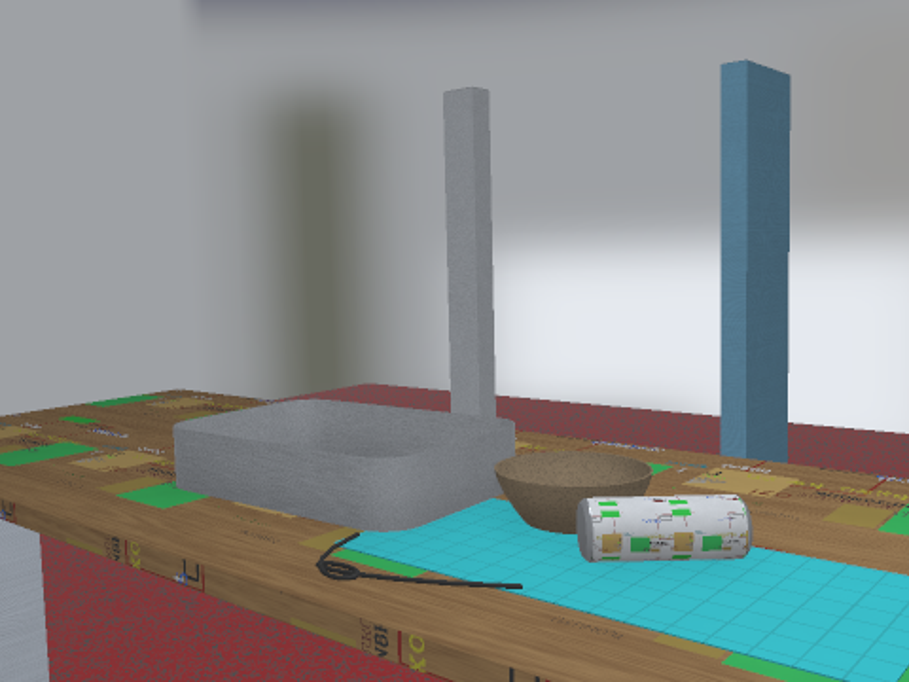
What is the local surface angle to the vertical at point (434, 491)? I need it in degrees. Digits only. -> 0
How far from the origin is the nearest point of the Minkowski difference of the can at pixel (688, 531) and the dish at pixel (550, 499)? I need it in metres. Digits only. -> 0.023
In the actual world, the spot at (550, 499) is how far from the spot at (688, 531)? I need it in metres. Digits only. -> 0.129
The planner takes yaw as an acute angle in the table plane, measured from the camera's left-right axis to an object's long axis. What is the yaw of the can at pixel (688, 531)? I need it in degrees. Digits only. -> 3
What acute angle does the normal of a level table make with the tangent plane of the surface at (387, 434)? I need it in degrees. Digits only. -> 0
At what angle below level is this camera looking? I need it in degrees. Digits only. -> 5
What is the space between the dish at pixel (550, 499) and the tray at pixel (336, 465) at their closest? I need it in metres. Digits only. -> 0.034
